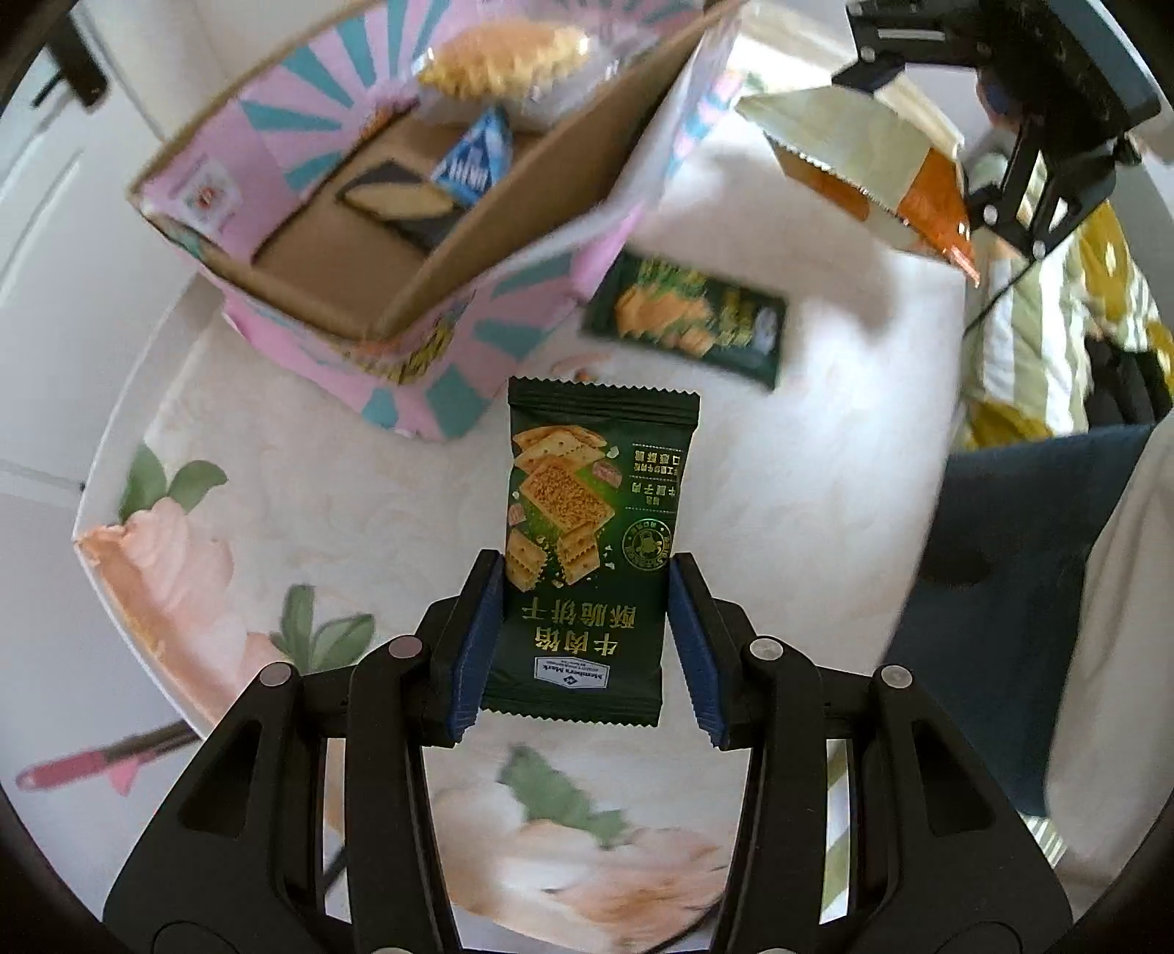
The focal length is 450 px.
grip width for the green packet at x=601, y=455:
1.7 in
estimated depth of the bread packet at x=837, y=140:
5.0 in
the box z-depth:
4.6 in
